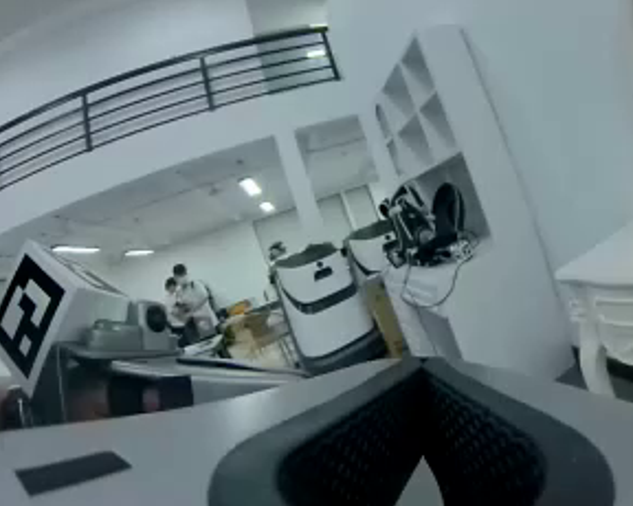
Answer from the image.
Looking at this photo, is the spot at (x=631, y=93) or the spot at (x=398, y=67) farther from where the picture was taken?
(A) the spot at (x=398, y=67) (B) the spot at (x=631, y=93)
A
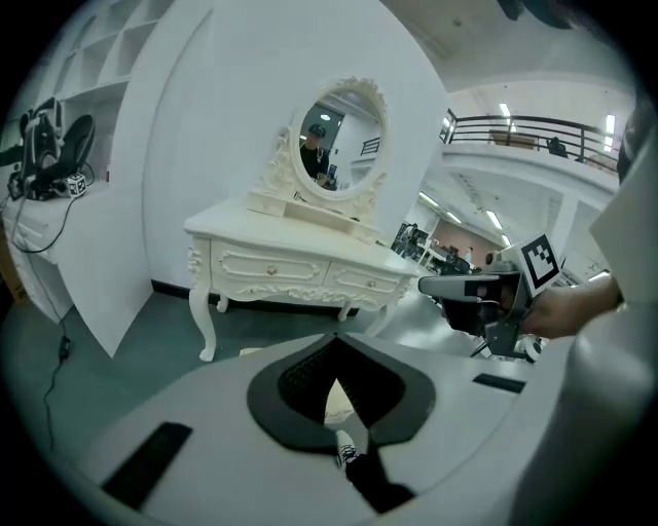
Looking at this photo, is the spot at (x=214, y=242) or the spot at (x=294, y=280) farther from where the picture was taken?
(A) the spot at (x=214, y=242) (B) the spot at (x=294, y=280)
B
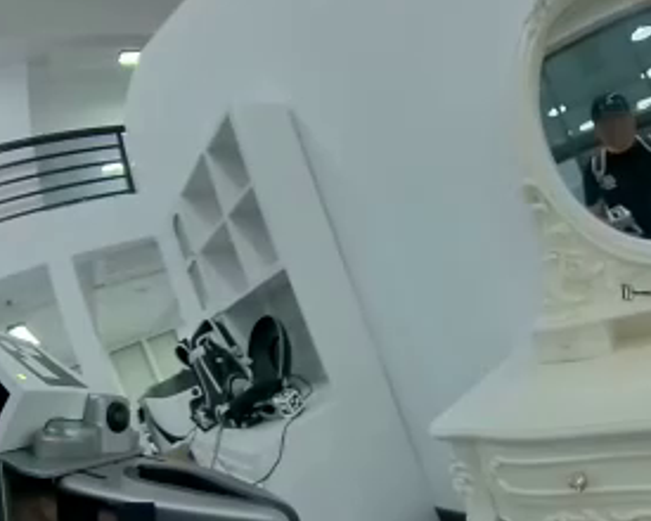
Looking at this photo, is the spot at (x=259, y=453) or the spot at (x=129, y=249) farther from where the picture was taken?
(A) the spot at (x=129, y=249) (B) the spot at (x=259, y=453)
A
